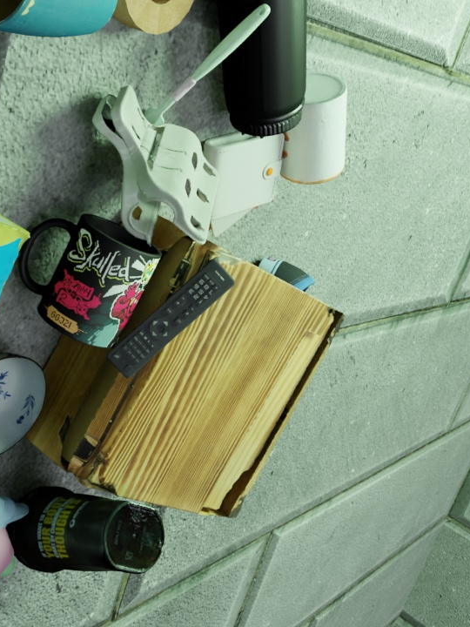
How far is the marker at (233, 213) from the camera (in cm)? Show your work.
Edges: (212, 231), (272, 192)
Actual size parallel to the image plane ≈ 8.7 cm
Size in the image = √((272 − 212)² + (231 − 192)²) = 72 px
Focal length ≈ 800 px
Distance = focal length × actual size / size in the image = 800 × 8.7 / 72 = 96.7 cm
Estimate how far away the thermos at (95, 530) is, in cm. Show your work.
Edges: (7, 529), (164, 531)
Actual size parallel to the image plane ≈ 16.7 cm
Size in the image = √((164 − 7)² + (531 − 529)²) = 157 px
Distance = focal length × actual size / size in the image = 800 × 16.7 / 157 = 85.1 cm
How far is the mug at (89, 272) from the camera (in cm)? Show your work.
Edges: (24, 242), (136, 305)
Actual size parallel to the image plane ≈ 12.0 cm
Size in the image = √((136 − 24)² + (305 − 242)²) = 129 px
Distance = focal length × actual size / size in the image = 800 × 12.0 / 129 = 74.4 cm
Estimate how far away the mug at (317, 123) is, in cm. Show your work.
Edges: (323, 74), (311, 184)
Actual size parallel to the image plane ≈ 13.1 cm
Size in the image = √((323 − 311)² + (184 − 74)²) = 111 px
Distance = focal length × actual size / size in the image = 800 × 13.1 / 111 = 94.4 cm
